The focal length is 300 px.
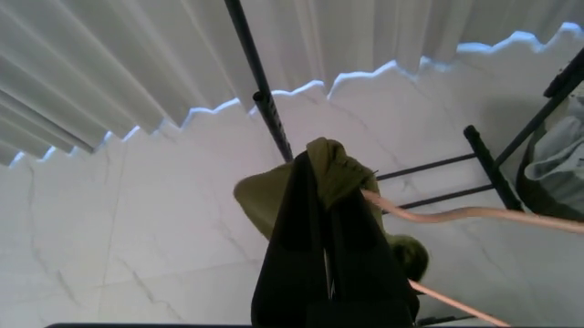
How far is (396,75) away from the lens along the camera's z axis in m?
1.45

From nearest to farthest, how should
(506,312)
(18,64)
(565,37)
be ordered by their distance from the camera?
(506,312) < (18,64) < (565,37)

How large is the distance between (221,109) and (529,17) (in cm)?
148.7

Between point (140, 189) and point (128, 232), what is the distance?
0.712ft

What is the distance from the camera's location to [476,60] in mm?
1398

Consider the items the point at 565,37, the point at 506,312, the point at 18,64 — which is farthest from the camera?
the point at 565,37

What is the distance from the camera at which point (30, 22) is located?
99.8 centimetres

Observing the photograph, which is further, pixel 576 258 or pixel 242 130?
pixel 242 130

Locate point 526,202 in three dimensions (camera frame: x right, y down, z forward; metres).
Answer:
(0.845, 0.134, 1.046)

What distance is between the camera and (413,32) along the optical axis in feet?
4.09

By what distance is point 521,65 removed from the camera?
133.6 centimetres

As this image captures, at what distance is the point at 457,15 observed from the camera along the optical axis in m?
1.19

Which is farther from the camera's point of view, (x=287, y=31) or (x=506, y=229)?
(x=287, y=31)

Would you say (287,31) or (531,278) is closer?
(531,278)

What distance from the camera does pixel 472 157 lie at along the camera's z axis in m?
1.18

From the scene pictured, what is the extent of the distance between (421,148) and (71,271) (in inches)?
63.84

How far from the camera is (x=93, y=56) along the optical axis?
3.786 feet

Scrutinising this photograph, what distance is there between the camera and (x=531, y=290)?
0.95 metres

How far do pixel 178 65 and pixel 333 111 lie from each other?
735 millimetres

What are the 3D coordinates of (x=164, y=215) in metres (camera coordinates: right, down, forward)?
(-0.572, 0.230, 1.346)

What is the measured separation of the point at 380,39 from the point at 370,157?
0.53 metres

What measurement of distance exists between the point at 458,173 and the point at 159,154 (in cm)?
138.9

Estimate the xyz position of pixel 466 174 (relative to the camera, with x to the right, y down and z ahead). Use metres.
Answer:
(0.698, 0.036, 1.159)
